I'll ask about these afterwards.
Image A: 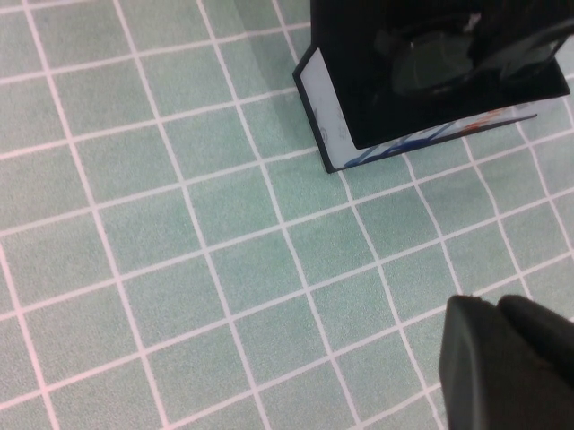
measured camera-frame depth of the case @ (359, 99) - 31.4 centimeters.
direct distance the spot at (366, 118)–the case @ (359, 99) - 1.2 centimeters.
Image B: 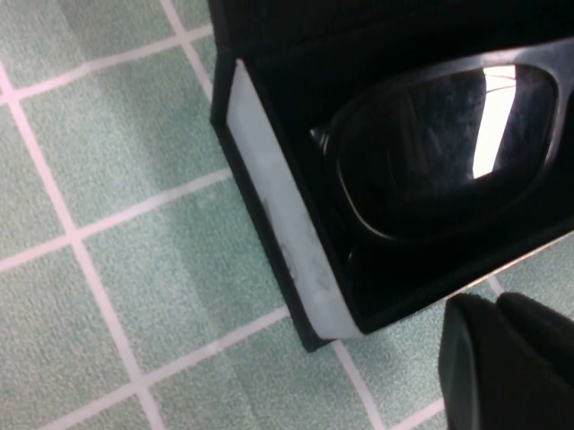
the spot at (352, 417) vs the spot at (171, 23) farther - The spot at (171, 23).
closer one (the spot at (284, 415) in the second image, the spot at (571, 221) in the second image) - The spot at (571, 221) in the second image.
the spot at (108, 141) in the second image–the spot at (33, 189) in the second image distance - 2.4 centimeters.
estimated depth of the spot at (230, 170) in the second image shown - 16.4 centimeters.
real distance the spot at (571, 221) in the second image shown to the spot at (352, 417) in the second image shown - 7.5 centimeters.
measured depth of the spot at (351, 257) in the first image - 33.4 centimeters.
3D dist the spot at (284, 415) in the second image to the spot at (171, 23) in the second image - 12.4 centimeters.
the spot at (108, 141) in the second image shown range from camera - 15.9 centimeters.
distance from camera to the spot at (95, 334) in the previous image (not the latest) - 28.5 centimeters.
